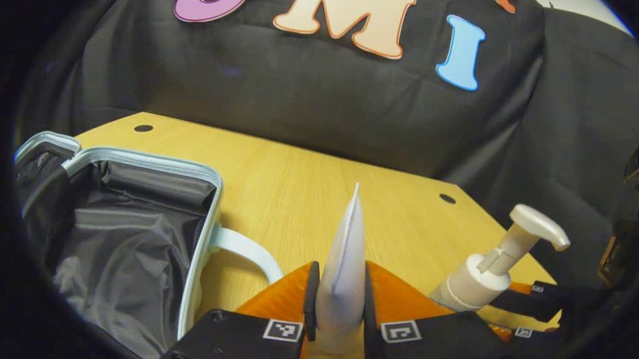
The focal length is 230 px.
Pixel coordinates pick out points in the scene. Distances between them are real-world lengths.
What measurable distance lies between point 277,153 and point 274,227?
280mm

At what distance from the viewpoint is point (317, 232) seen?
0.988ft

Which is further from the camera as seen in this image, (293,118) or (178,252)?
(293,118)

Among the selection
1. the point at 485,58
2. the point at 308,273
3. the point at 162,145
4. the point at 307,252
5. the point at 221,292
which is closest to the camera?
the point at 308,273

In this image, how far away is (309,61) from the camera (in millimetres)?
469

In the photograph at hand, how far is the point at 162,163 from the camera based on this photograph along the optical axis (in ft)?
0.686

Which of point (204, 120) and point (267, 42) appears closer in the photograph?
point (267, 42)

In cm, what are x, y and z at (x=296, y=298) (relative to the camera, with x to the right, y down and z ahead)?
(-1.3, 6.6, 9.4)

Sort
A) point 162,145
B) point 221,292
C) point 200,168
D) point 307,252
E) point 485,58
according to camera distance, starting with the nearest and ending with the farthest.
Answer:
point 221,292 → point 200,168 → point 307,252 → point 162,145 → point 485,58

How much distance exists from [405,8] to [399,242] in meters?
0.638

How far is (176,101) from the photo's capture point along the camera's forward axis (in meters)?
0.516

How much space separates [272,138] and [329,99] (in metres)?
0.194

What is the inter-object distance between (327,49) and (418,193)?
0.465m

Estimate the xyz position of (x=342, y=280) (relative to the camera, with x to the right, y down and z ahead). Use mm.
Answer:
(9, 54, 94)

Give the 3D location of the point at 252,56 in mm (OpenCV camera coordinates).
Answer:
(-175, -340, 454)

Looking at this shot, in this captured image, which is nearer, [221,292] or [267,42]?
[221,292]

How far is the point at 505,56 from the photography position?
439 mm

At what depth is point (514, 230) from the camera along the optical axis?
10.5 cm

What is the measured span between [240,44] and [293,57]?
147mm

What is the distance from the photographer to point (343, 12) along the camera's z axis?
397 mm

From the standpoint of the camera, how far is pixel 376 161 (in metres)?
0.626

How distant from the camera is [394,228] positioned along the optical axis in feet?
1.146

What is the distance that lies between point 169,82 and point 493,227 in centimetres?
99.1
